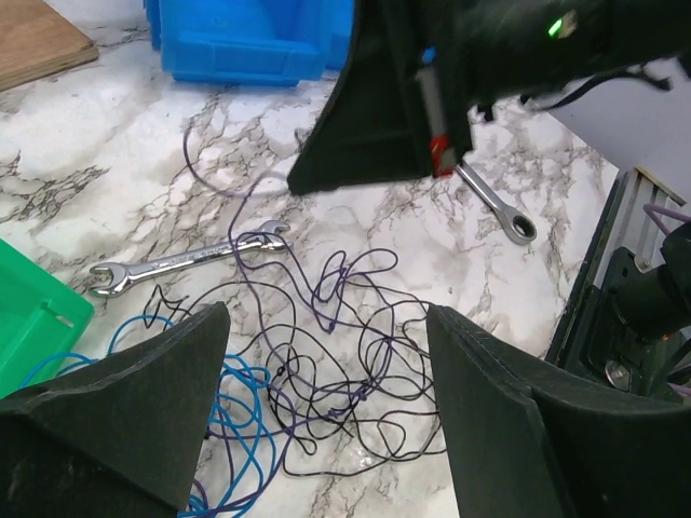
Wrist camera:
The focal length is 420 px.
1. Which direction and how far sideways to align the fingertips with the wrench @ (519, 227)? Roughly is fine.
20 centimetres to the right
2. Still short of the small spanner @ (125, 275) after the jaws advance 20 centimetres straight ahead? Answer yes or no.
no
3. Does the small spanner @ (125, 275) appear on the left or right relative to the tool tip?
left
4. Measured only along the gripper's pointing direction, how far away from the fingertips is the wrench @ (519, 227)? Roughly is fine.
25 centimetres
